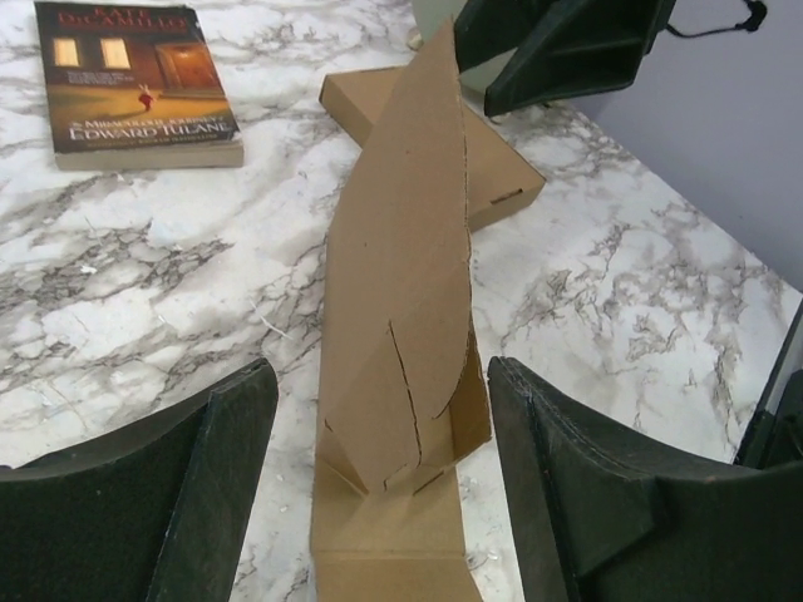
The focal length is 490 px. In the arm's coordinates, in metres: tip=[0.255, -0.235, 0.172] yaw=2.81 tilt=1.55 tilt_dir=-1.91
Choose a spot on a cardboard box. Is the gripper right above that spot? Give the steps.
Cardboard box: pixel (403, 404)
Going straight down, the gripper lands at: (300, 516)
Gap right in the image ≈ 0.018 m
Gap up in the image ≈ 0.007 m
Image right, in the arm's axes = (cos(yaw), sin(yaw)) = (cos(2.81), sin(2.81)) = (-0.946, 0.326)
Image up, in the arm's axes = (-sin(yaw), cos(yaw)) = (-0.326, -0.946)
Move = gap right × image right + gap up × image up = 0.018 × (-0.946, 0.326) + 0.007 × (-0.326, -0.946) = (-0.019, -0.001) m
New position = tip + move = (0.255, -0.235) + (-0.019, -0.001) = (0.236, -0.236) m
Distance to move = √((-0.019)² + (-0.001)²) = 0.019 m
Lined up (within 0.02 m)? 0.019 < 0.02, so yes
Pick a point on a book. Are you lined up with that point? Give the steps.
Book: pixel (138, 100)
Going straight down, the gripper lands at: (300, 516)
Gap right in the image ≈ -0.169 m
Gap up in the image ≈ 0.290 m
Image right, in the arm's axes = (cos(yaw), sin(yaw)) = (cos(2.81), sin(2.81)) = (-0.946, 0.326)
Image up, in the arm's axes = (-sin(yaw), cos(yaw)) = (-0.326, -0.946)
Move = gap right × image right + gap up × image up = -0.169 × (-0.946, 0.326) + 0.290 × (-0.326, -0.946) = (0.065, -0.329) m
New position = tip + move = (0.255, -0.235) + (0.065, -0.329) = (0.320, -0.564) m
Distance to move = √(0.065² + (-0.329)²) = 0.335 m
Lined up (within 0.02 m)? 0.335 ≥ 0.02, so no
